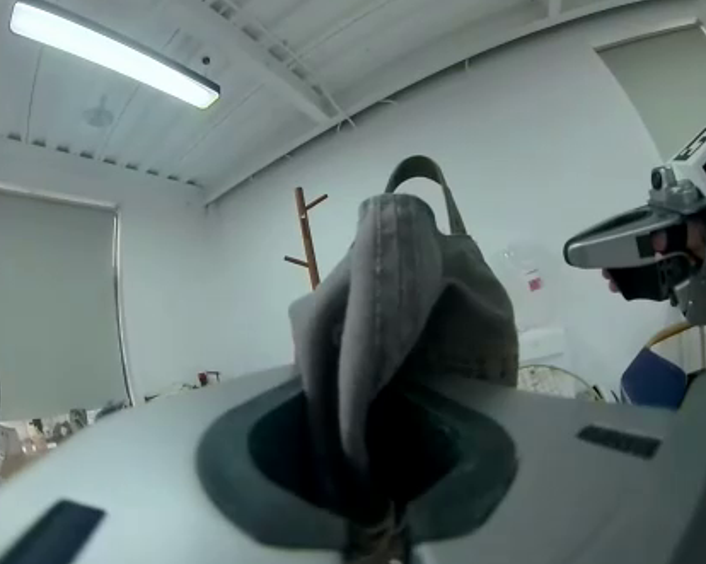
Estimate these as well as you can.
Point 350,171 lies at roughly 197 centimeters from the camera.
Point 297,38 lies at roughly 116 centimeters from the camera.
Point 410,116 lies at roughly 171 centimeters from the camera.
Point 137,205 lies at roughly 210 centimeters from the camera.
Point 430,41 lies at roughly 134 centimeters from the camera.
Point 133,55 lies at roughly 67 centimeters from the camera.
